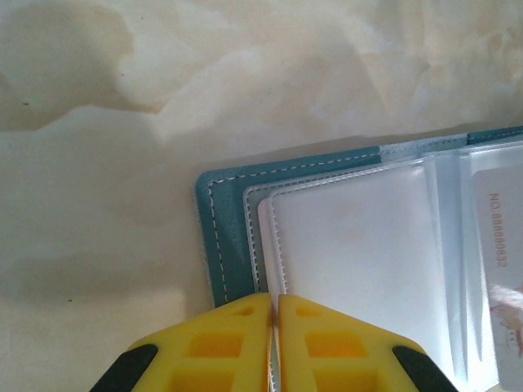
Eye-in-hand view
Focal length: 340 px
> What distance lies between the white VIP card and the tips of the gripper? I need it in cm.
It measures 9.4 cm.
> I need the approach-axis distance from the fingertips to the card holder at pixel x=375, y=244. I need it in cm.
The card holder at pixel x=375, y=244 is 1.8 cm ahead.
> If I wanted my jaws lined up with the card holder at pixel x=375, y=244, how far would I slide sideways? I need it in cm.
It's 3.1 cm right.
